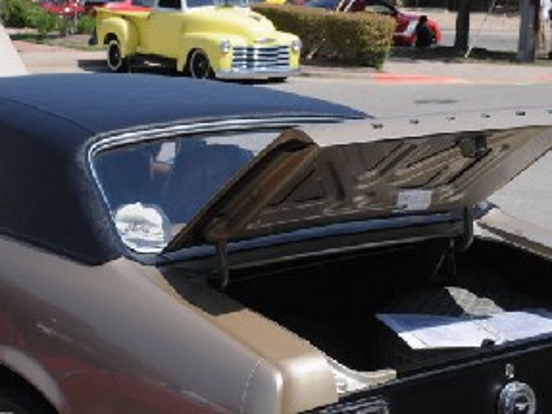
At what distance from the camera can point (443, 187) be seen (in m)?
4.49

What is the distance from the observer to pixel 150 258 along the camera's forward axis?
3.93m

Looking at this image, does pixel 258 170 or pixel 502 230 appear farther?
pixel 502 230

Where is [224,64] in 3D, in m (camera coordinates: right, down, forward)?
(-0.95, -2.59, 22.50)

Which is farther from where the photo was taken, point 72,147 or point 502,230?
point 502,230

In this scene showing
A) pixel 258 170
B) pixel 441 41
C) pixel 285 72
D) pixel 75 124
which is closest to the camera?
pixel 258 170

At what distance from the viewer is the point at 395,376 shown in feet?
11.7

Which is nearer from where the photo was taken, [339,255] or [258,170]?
[258,170]

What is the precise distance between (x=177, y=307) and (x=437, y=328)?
1.01 meters

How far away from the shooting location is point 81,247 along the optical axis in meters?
3.96

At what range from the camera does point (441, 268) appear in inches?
190

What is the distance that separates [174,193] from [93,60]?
2428 centimetres

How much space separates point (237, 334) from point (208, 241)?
0.53 metres

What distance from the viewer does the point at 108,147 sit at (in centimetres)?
425

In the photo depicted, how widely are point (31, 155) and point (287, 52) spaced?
63.7 feet

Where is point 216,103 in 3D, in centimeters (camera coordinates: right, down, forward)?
(-23, -40, 481)

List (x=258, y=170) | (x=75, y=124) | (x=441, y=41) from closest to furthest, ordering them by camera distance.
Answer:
1. (x=258, y=170)
2. (x=75, y=124)
3. (x=441, y=41)

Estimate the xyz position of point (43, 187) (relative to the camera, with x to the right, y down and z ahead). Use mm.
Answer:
(-794, -66, 4167)

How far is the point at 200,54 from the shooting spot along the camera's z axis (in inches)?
912

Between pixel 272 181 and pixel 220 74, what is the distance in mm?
19029

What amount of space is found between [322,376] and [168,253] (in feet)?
2.75

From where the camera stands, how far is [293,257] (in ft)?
13.9

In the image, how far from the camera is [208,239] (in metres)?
3.91
